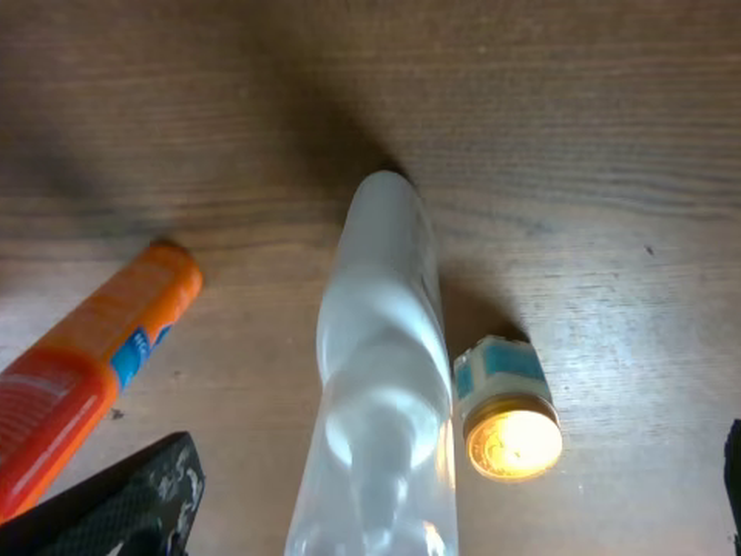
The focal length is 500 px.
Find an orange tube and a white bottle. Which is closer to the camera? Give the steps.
Orange tube: at (25, 422), depth ~ 12.2 cm
White bottle: at (375, 507), depth ~ 9.0 cm
Depths: 9.0 < 12.2
Closer to the camera: white bottle
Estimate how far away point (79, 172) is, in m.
0.192
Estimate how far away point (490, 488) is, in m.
0.283
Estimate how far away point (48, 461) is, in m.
0.122
